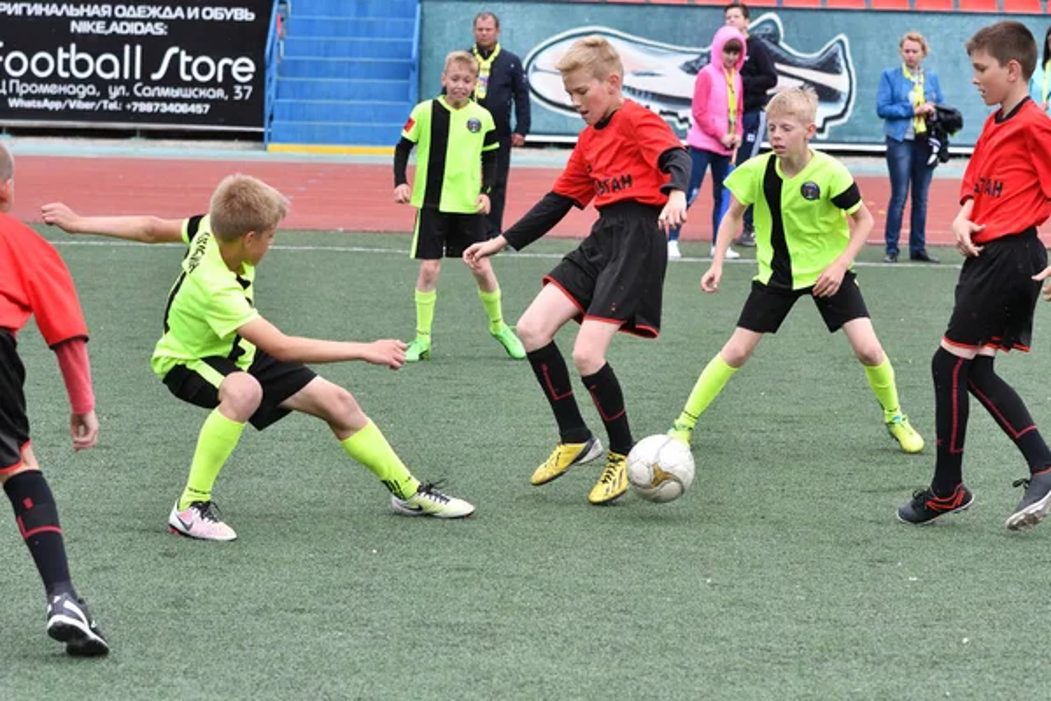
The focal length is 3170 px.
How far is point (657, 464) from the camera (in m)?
11.965
